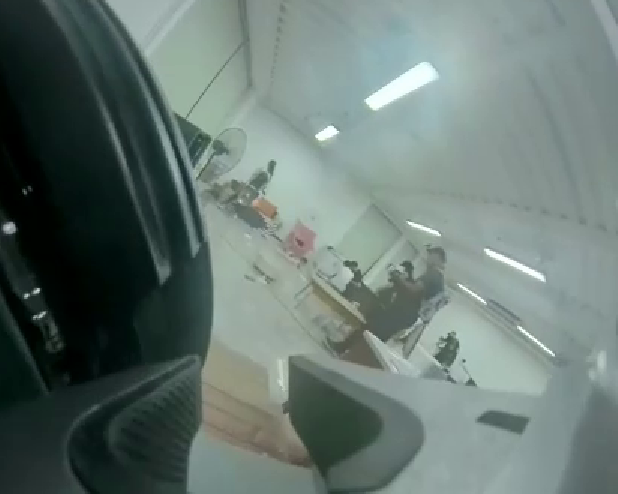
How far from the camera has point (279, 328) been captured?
2.30 meters

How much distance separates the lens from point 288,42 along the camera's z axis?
2852 millimetres

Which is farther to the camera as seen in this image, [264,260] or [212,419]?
[264,260]

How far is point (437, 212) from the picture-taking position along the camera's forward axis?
513.8 cm

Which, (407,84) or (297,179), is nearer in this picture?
(407,84)

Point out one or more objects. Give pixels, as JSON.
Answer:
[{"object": "door", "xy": [98, 140]}]

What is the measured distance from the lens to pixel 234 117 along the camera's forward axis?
4.84 m

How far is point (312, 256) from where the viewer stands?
627.3cm

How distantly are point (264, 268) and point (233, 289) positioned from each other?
3.807ft

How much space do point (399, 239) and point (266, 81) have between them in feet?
18.20

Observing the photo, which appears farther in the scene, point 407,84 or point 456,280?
point 456,280

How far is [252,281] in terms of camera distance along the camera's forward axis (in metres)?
2.82

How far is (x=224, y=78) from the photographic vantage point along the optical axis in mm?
3040

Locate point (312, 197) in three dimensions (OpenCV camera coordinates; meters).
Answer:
(0.120, -1.321, 6.064)

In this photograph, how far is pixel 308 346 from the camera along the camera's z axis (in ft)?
8.09

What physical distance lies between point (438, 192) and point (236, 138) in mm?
3900

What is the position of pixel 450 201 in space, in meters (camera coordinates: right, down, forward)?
(2.806, -0.862, 4.305)

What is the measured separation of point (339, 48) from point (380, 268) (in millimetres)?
5395
